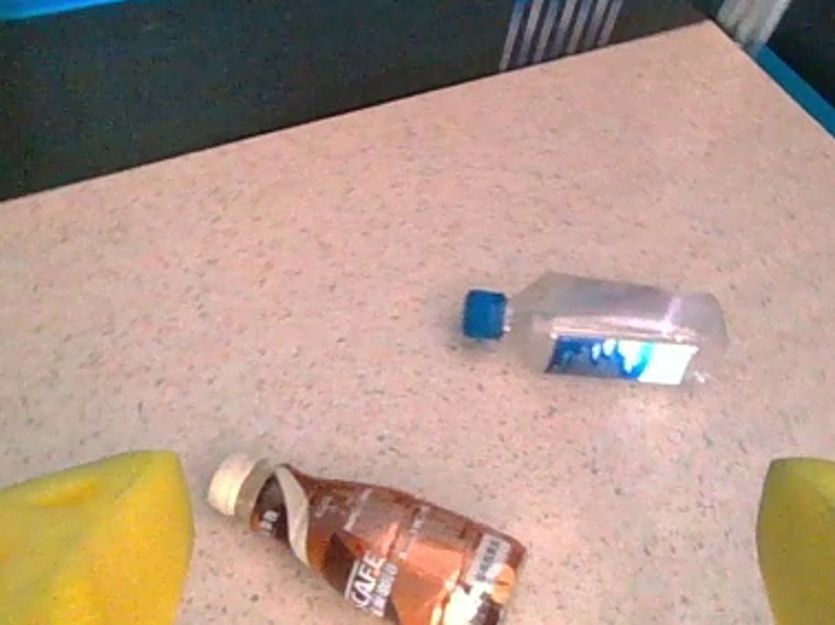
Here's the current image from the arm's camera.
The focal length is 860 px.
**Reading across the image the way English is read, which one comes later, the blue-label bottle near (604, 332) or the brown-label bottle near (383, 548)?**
The blue-label bottle.

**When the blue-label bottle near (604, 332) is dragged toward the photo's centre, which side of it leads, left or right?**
Left.

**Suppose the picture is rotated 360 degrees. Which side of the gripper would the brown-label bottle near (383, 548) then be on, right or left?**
Left.

